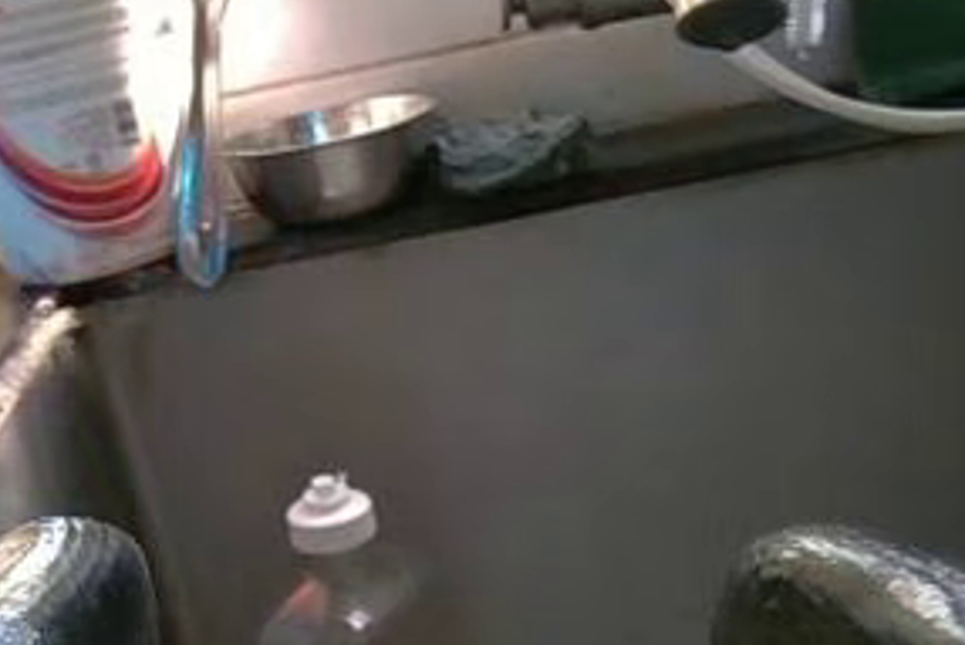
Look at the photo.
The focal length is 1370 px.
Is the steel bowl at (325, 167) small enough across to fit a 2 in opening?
Nope

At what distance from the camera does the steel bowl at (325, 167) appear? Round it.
That's 19 in.

